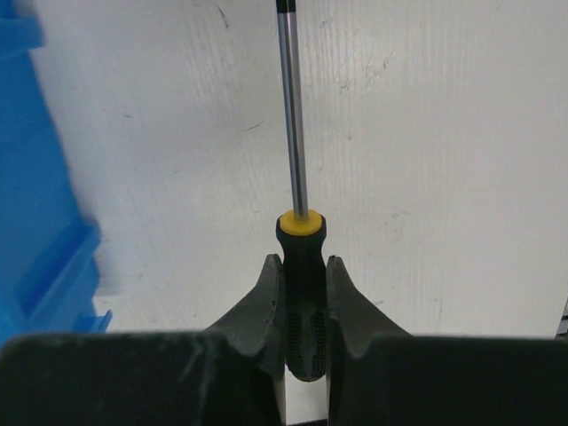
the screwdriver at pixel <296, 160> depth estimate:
12.8cm
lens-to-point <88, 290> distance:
29.2cm
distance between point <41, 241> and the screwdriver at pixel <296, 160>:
18.1cm
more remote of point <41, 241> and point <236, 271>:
point <236, 271>
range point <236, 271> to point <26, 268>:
15.0cm
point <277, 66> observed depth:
24.7cm
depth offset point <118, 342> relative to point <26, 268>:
-17.7cm
